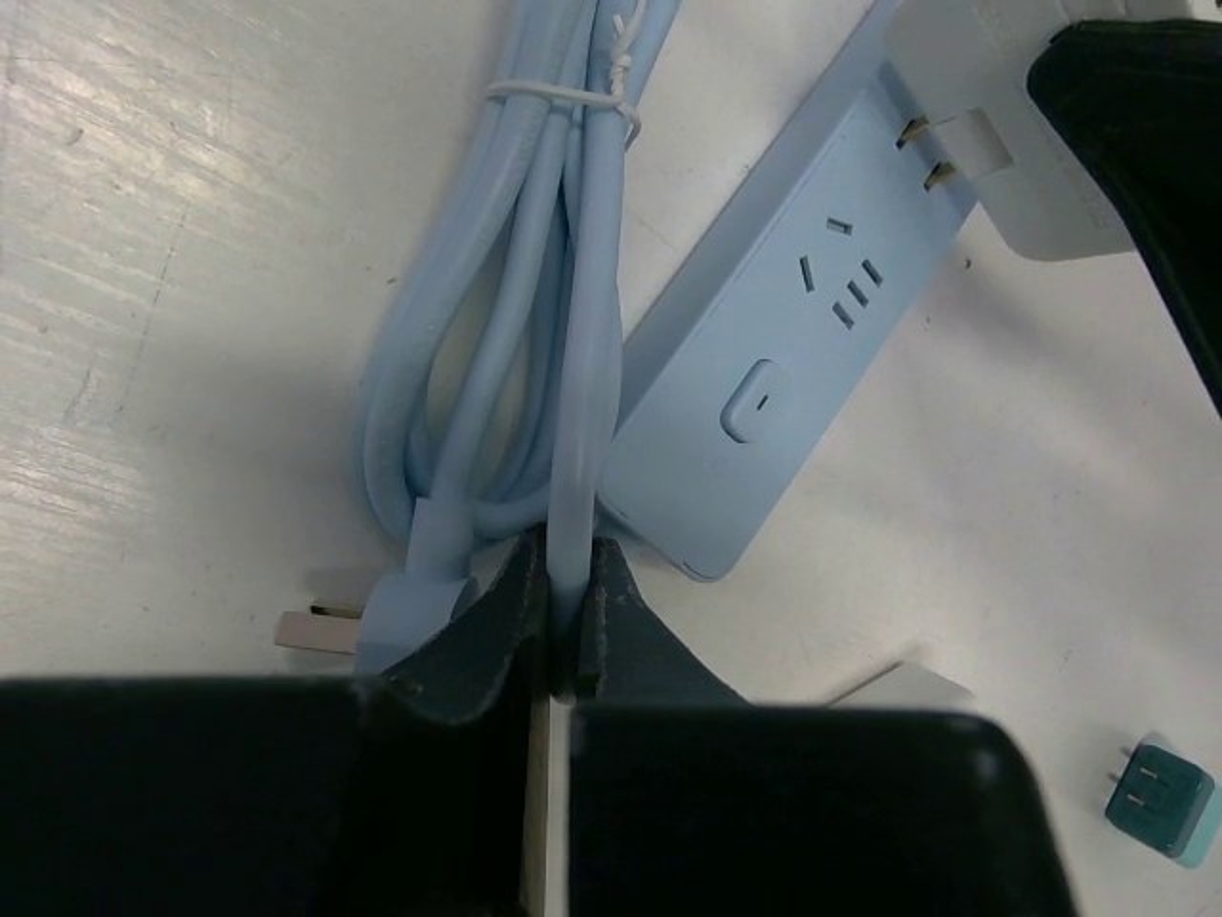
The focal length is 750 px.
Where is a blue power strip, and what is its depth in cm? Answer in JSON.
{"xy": [783, 306], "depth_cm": 15.9}
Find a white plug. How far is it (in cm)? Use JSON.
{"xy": [965, 56], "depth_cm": 13.7}
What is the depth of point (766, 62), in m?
0.177
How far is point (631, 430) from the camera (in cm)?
14.6
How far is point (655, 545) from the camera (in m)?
0.153
